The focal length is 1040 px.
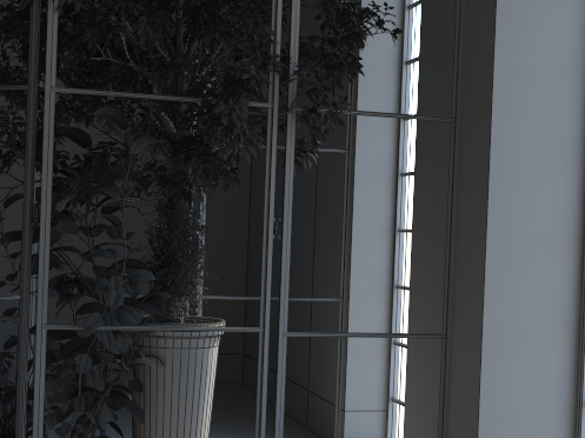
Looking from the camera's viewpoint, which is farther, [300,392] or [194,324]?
[300,392]

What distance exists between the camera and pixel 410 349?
5.99 meters

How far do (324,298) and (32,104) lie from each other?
3.41m

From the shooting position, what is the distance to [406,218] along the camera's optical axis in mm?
7708

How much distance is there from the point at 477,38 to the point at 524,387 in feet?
5.82

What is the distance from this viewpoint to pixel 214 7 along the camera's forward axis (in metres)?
5.92

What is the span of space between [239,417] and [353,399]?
5.39ft

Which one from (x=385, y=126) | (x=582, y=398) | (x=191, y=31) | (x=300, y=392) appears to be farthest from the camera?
(x=300, y=392)

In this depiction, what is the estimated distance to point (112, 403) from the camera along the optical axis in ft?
20.0

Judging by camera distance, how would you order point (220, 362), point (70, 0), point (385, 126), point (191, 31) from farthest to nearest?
1. point (220, 362)
2. point (385, 126)
3. point (191, 31)
4. point (70, 0)

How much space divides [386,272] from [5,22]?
3.54 meters

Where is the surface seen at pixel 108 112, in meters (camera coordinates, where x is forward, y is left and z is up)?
(4.87, 0.85, 0.49)

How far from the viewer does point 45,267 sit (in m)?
4.93

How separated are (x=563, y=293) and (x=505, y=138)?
2.74 ft

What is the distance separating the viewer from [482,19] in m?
5.26

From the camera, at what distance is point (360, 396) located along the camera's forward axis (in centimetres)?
778

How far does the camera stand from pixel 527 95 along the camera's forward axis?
16.9ft

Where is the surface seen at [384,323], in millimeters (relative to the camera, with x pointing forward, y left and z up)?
(7832, -692, -785)

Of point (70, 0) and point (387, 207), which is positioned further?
point (387, 207)

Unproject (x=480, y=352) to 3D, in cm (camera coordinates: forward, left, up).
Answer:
(509, -93, -66)

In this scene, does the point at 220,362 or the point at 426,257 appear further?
the point at 220,362

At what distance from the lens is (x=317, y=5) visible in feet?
18.2

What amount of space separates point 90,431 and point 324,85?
2.26 m
